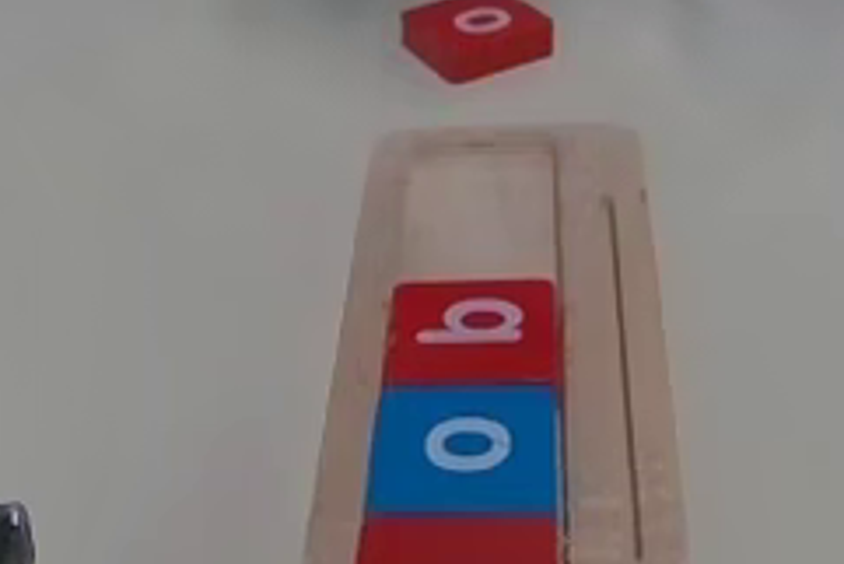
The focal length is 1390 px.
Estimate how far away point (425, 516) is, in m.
0.217
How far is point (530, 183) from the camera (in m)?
0.299
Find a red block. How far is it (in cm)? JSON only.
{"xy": [471, 36], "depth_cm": 34.2}
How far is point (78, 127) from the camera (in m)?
0.339
